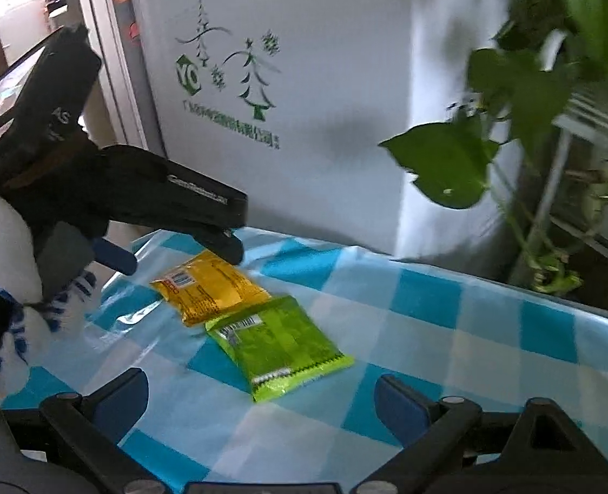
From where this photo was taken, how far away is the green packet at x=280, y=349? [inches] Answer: 9.9 inches.
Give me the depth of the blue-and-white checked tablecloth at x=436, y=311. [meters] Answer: 0.303 meters.
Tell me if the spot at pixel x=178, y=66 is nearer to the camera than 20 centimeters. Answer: No.
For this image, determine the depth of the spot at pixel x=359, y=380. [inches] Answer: 9.8 inches.
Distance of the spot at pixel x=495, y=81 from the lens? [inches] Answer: 10.2 inches.
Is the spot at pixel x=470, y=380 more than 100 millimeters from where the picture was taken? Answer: Yes.
